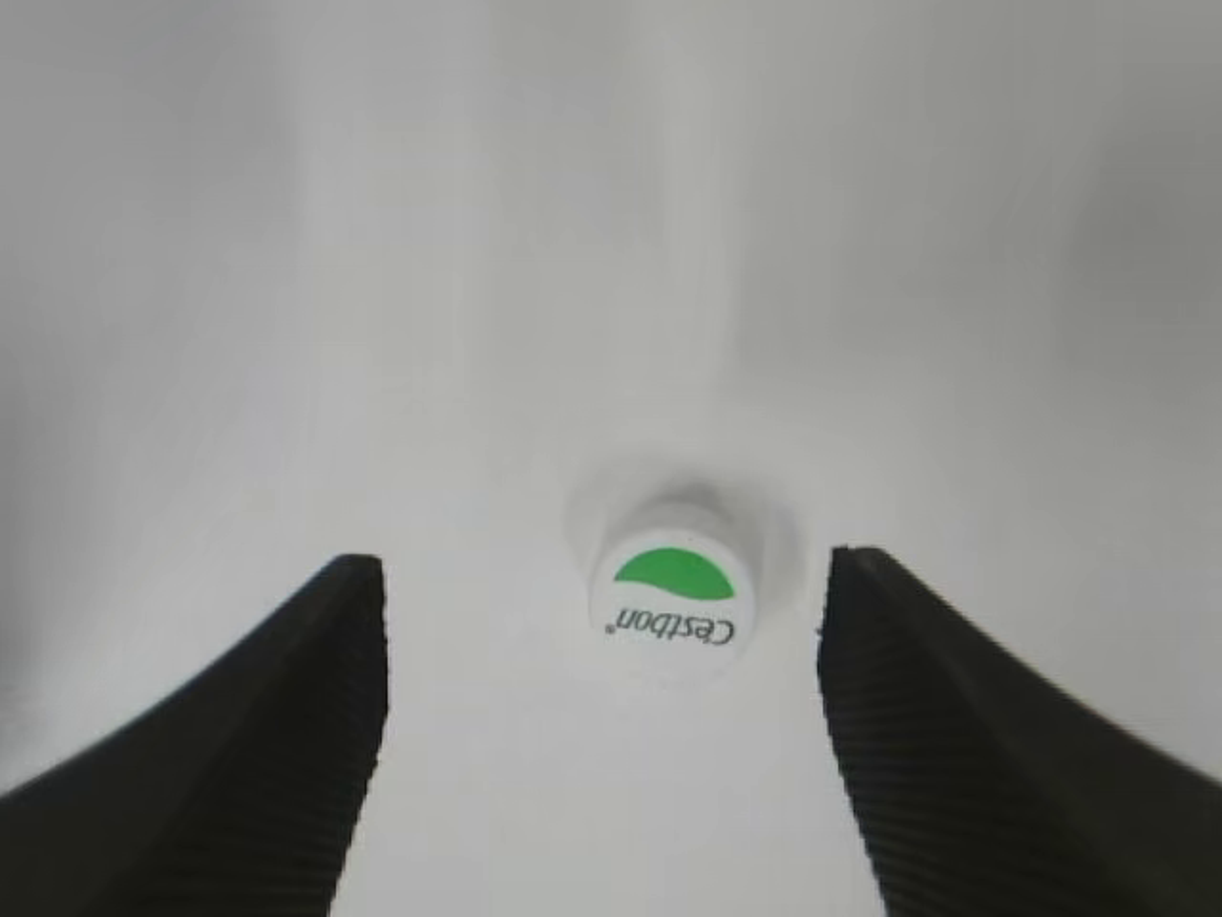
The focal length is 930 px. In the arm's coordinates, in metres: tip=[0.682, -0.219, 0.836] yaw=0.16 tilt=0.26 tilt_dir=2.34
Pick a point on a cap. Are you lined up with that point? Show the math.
Cap: at (676, 585)
Where the gripper would land: (639, 517)
Offset right in the image ≈ 0.006 m
Offset up in the image ≈ -0.011 m
Image right, in the arm's axes = (cos(yaw), sin(yaw)) = (cos(0.16), sin(0.16)) = (0.987, 0.159)
Image up, in the arm's axes = (-sin(yaw), cos(yaw)) = (-0.159, 0.987)
Move = offset right · image right + offset up · image up = 0.006 · (0.987, 0.159) + (-0.011) · (-0.159, 0.987) = (0.008, -0.010) m
Goal = tip + move = (0.682, -0.219) + (0.008, -0.010) = (0.690, -0.229) m
Distance to move = √(0.008² + (-0.010)²) = 0.013 m
Lined up (within 0.02 m)? 0.013 < 0.02, so yes
